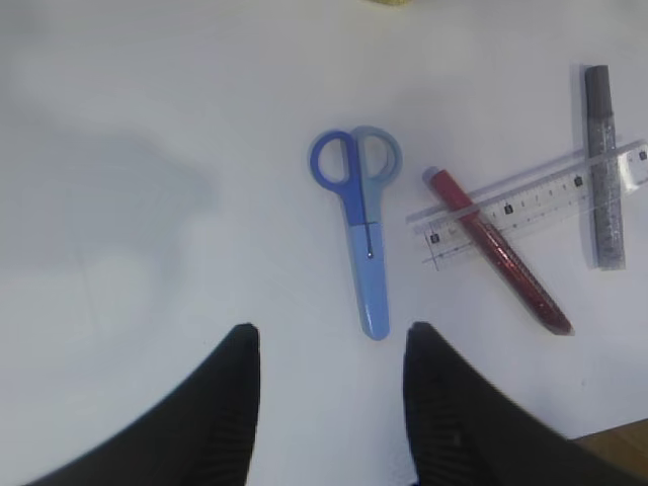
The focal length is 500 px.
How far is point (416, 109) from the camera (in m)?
0.296
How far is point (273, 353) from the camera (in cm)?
27.8
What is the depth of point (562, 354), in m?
0.318
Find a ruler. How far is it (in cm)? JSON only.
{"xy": [537, 203], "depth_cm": 30.2}
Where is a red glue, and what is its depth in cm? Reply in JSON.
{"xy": [496, 254], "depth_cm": 29.6}
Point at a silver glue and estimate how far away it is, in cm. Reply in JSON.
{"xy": [604, 167], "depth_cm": 31.3}
